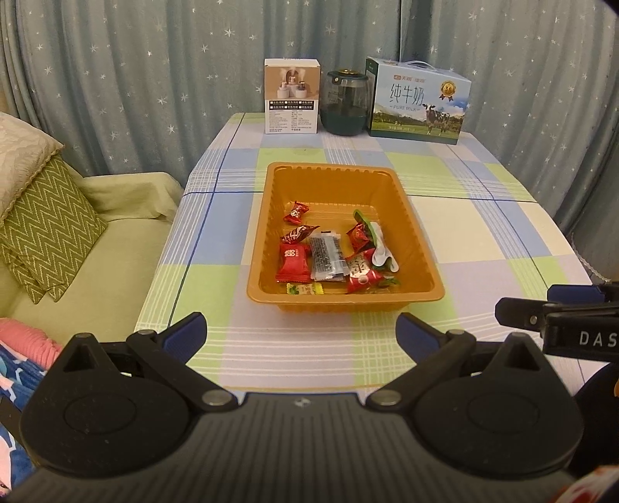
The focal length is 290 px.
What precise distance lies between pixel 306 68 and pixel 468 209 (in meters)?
0.479

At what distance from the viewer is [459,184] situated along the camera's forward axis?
1.865 feet

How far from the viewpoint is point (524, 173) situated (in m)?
1.046

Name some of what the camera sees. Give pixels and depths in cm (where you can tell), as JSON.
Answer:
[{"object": "white box", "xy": [292, 101], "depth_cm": 64.6}, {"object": "milk carton box", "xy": [418, 103], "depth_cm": 64.6}, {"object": "orange tray", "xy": [333, 179], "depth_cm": 47.5}, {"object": "white-and-green packet", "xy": [381, 252], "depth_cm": 38.9}, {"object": "zigzag cushion", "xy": [47, 228]}, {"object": "dark glass jar", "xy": [345, 103]}]

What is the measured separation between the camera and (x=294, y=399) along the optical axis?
6.0cm

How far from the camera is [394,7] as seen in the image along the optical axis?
572 millimetres

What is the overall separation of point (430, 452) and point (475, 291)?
402mm

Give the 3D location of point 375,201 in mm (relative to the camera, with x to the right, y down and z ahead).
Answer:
(127, -77, 488)

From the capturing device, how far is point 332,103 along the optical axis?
2.163ft

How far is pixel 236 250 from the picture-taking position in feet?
1.366

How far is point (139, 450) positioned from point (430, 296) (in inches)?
11.87

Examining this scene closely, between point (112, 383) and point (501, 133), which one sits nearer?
point (112, 383)

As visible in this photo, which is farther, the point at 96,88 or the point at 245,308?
the point at 96,88

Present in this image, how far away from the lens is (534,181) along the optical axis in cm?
103.0

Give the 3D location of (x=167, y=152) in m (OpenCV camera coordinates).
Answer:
(-0.503, -0.347, 0.961)

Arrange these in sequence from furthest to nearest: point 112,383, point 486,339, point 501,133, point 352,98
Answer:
point 501,133, point 352,98, point 486,339, point 112,383

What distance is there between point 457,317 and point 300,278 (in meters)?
0.219

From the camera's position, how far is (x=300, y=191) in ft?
1.591
